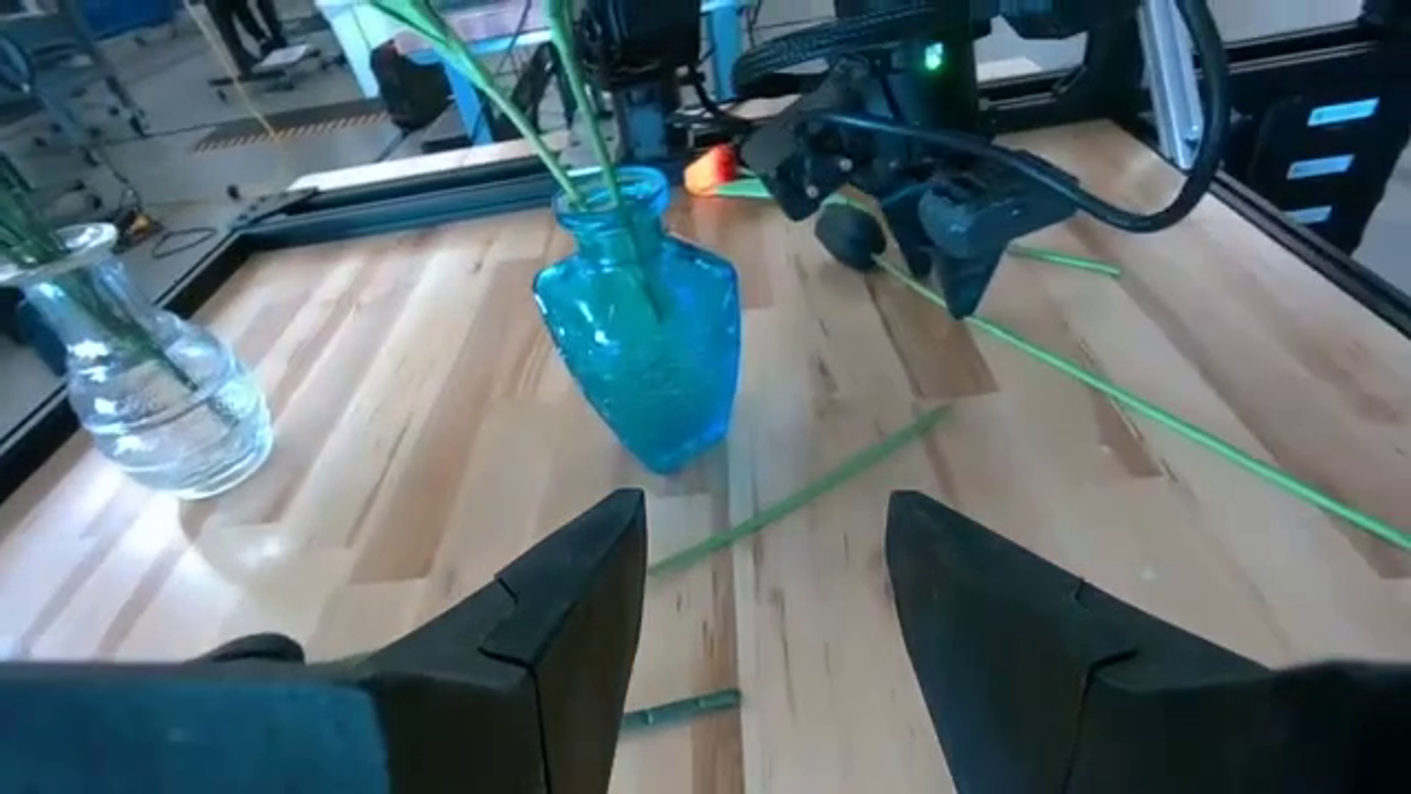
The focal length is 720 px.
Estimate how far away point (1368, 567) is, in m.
0.24
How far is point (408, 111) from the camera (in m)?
3.61
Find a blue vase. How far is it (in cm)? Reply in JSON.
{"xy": [640, 296], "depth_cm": 28.1}
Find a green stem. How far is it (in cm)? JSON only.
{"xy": [1125, 398], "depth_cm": 32.5}
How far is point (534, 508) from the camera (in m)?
0.33
